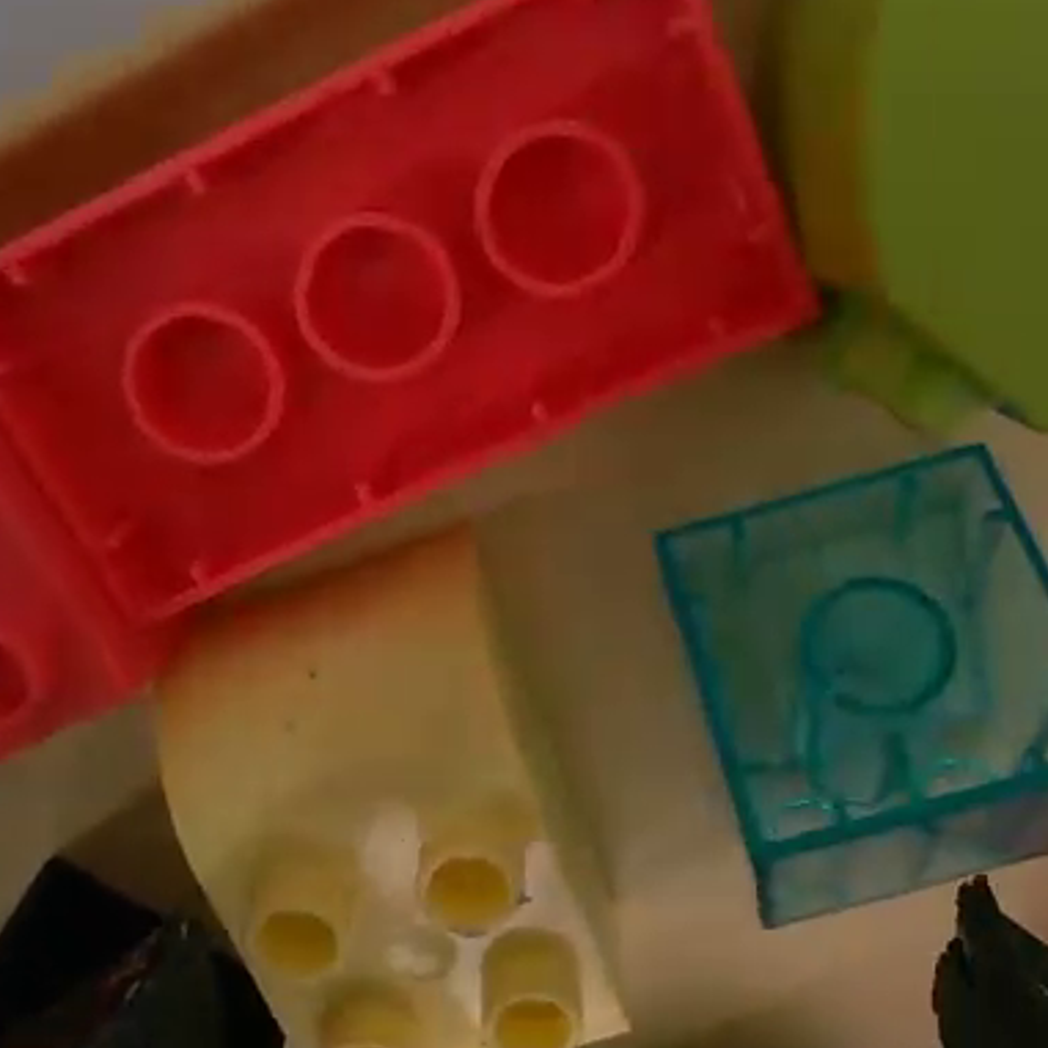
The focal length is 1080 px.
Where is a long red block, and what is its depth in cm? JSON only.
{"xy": [378, 290], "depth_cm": 8.9}
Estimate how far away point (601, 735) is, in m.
0.12
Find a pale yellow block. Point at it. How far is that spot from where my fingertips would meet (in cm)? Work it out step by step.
Where the fingertips would meet: at (565, 977), depth ≈ 9.5 cm
Pale yellow block: at (386, 799), depth ≈ 9.8 cm
Ahead = object depth − fingertip depth = 9.8 − 9.5 = 0.3 cm
Right of the fingertips ≈ -1.6 cm
Down from the fingertips ≈ -1.5 cm
Total distance = √(ahead² + right² + down²) = √(0.3² + (-1.6)² + (-1.5)²) = 2.2 cm
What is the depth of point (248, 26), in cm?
8.6
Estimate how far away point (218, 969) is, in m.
0.11
